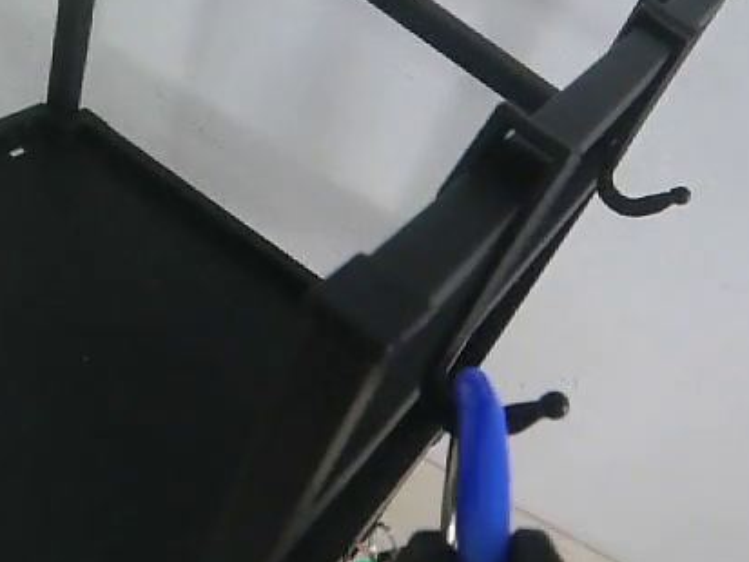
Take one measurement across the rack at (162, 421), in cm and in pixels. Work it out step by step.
Real size: about 24.6 cm
Edge pixels: (29, 108), (420, 455)
Apparent size = sqrt((420 - 29)^2 + (455 - 108)^2) = 523 px
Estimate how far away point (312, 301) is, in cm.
10.8
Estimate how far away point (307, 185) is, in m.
0.518
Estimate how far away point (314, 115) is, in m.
0.489
